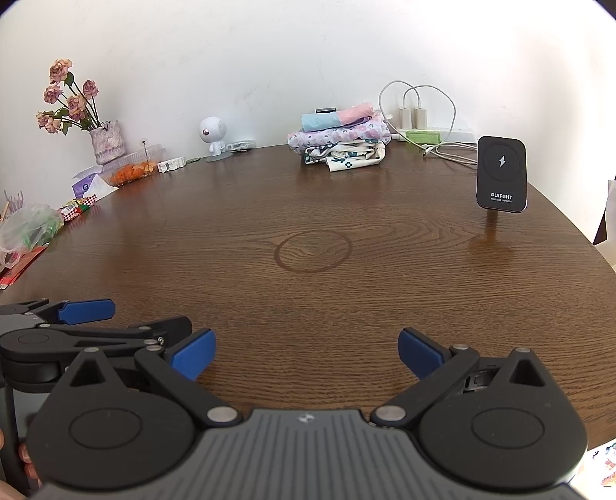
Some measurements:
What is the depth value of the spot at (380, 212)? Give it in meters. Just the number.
0.340
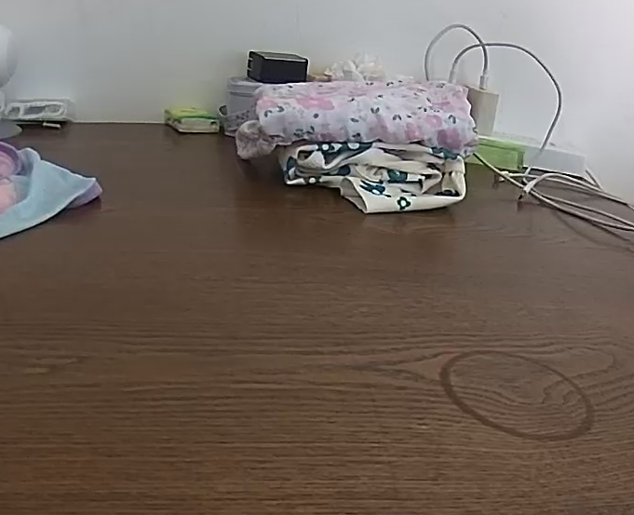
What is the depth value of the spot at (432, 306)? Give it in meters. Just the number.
0.404
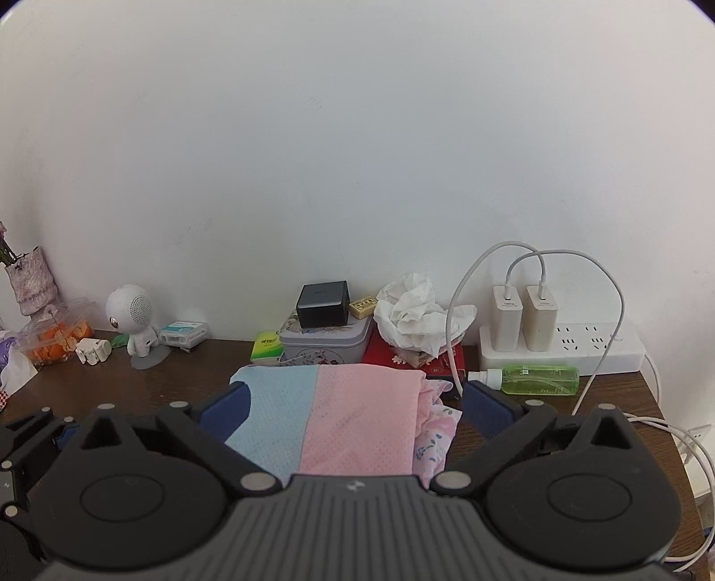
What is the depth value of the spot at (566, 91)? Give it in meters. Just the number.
0.242
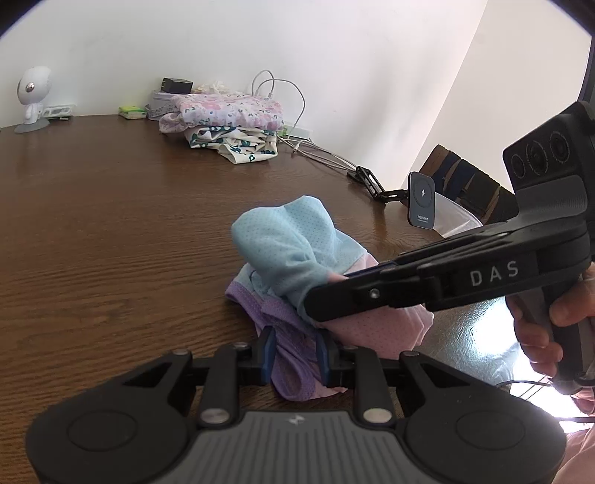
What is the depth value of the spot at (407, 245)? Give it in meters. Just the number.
0.394
